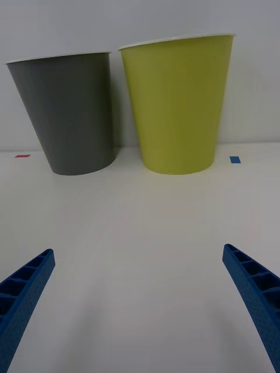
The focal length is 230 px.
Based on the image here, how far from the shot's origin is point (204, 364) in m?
0.174

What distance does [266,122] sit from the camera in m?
0.543

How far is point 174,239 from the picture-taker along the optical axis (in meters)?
0.297

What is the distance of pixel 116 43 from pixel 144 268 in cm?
47.2

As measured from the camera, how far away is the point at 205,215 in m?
0.333

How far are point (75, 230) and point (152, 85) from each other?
26.1 cm

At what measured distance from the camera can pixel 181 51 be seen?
33.1 centimetres

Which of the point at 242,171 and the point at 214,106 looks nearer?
the point at 214,106

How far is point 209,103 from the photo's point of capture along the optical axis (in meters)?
0.389

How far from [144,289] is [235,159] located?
365 mm

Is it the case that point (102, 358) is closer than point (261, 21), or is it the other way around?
point (102, 358)

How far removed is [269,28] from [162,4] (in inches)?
8.44

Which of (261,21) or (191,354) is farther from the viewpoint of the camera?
(261,21)

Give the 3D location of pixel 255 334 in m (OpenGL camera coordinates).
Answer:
(0.097, -0.123, -0.189)

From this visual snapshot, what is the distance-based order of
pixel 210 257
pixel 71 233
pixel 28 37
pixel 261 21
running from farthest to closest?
1. pixel 28 37
2. pixel 261 21
3. pixel 71 233
4. pixel 210 257

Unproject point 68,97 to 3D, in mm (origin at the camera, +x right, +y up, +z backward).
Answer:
(-126, 159, -405)

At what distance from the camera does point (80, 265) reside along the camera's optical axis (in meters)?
0.273

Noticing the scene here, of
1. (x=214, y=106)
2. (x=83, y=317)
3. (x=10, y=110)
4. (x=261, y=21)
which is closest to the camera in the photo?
(x=83, y=317)

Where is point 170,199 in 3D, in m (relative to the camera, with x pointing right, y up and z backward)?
(0.051, -0.021, -0.381)

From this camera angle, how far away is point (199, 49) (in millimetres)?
332

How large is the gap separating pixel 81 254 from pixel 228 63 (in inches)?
15.22

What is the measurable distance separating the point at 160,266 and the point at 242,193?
0.666 ft

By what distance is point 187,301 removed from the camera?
0.723 ft
